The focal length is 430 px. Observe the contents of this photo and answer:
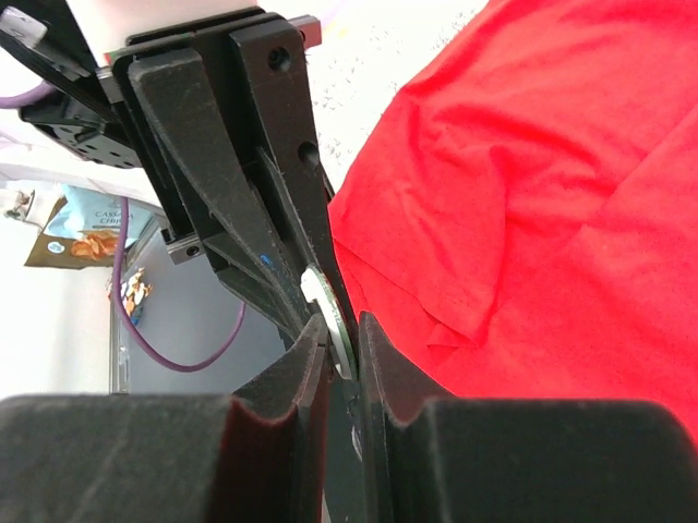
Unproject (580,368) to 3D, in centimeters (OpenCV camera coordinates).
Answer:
(14.2, 6.3, 26.1)

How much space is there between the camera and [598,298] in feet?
0.87

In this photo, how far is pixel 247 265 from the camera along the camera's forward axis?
0.569 feet

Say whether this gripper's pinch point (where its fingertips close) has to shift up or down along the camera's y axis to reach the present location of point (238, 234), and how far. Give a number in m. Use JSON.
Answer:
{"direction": "up", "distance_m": 0.030}

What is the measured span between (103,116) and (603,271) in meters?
0.31

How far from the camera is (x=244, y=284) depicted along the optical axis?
193 millimetres

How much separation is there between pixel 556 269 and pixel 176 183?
0.795 ft

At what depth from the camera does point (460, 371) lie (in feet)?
1.02

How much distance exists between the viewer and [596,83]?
304mm

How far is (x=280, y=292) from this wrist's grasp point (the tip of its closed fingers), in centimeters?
2.6

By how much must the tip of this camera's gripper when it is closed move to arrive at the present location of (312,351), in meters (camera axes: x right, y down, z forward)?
(-0.008, 0.002, -0.044)

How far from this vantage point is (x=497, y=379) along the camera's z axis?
29.2 cm

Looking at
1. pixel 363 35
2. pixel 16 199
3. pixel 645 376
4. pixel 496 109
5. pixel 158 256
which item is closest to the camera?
pixel 645 376

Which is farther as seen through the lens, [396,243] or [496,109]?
[396,243]

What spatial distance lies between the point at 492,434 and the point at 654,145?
311 mm

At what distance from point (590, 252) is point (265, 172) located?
220 millimetres

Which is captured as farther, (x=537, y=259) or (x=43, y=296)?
(x=43, y=296)

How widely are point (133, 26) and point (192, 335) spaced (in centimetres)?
52.4

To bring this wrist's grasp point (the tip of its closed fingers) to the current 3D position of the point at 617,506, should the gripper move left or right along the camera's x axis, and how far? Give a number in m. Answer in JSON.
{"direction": "right", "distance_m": 0.020}

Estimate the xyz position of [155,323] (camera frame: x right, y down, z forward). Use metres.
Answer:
(-0.320, 0.094, 0.703)

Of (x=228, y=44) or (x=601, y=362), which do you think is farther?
(x=601, y=362)

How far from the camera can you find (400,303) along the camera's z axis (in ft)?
1.22

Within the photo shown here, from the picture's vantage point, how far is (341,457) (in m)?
0.37

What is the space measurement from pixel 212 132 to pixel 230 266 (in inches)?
2.85

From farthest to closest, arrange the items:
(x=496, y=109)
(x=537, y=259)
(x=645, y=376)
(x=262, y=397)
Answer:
(x=496, y=109) → (x=537, y=259) → (x=645, y=376) → (x=262, y=397)

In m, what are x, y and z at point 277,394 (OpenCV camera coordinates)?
(-0.013, 0.023, 0.078)

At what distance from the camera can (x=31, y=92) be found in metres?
0.26
